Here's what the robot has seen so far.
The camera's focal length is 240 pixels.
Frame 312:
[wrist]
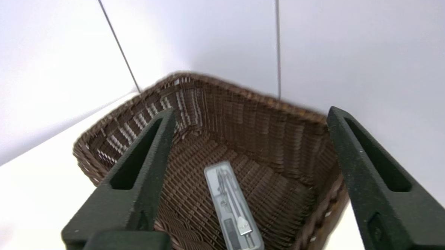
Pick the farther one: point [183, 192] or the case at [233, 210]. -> Probably point [183, 192].
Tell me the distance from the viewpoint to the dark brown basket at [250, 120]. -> That's 0.329 metres.
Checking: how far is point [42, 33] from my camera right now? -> Roughly 0.435 metres.
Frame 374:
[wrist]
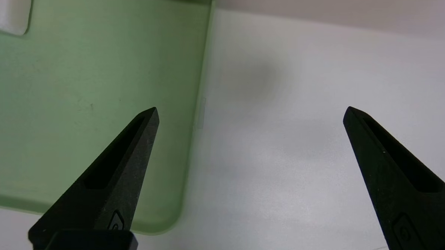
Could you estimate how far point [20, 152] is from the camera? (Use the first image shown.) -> About 0.490 metres from the camera.
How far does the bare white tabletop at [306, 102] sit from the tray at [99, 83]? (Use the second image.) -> I'd say 0.203 metres.
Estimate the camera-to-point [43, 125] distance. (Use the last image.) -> I'd say 0.251 metres.
